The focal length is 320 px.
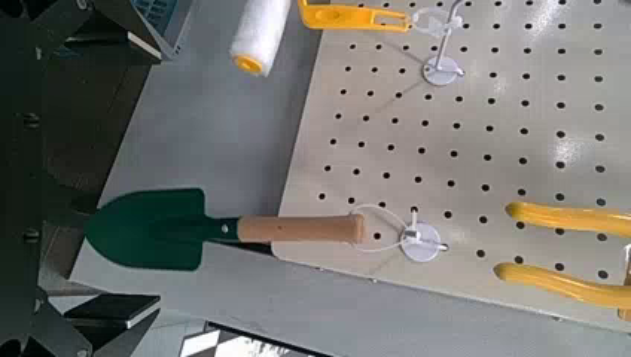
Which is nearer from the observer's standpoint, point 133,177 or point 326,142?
point 326,142

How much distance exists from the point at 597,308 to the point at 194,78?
487mm

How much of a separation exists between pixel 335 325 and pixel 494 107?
10.06 inches

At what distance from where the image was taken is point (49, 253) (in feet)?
1.23

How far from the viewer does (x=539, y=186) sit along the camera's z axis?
274mm

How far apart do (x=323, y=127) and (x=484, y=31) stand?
19.2 centimetres

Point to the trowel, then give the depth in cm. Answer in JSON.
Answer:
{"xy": [223, 229], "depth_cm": 23.0}

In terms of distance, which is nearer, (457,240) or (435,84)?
(457,240)

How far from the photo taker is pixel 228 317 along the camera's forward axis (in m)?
0.33

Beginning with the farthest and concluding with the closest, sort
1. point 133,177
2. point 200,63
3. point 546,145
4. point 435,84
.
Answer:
1. point 200,63
2. point 133,177
3. point 435,84
4. point 546,145

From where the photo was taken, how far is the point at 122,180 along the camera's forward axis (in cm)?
41.2

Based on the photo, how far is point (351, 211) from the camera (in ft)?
0.99

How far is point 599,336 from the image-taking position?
0.26m

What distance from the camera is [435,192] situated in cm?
29.2

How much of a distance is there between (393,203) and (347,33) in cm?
20.4

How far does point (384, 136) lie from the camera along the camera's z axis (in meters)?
0.32

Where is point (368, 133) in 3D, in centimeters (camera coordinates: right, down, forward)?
(5.1, -4.8, 32.3)

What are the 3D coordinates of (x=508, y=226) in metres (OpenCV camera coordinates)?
(0.162, 0.039, 0.270)
